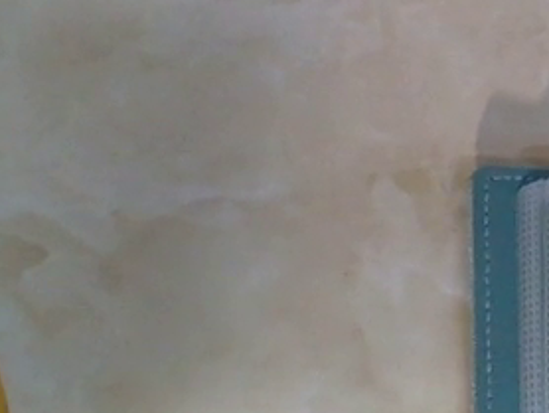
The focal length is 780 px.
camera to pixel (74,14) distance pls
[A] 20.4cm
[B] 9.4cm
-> [A]
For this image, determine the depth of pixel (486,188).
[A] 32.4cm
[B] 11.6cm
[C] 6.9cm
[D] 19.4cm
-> [D]
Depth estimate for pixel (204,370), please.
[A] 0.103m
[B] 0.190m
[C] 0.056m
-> [B]
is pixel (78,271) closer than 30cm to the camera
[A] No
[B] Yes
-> [B]
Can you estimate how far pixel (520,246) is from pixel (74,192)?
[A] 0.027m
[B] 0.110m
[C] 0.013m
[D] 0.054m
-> [B]
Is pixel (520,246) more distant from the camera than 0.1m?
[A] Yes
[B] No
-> [A]
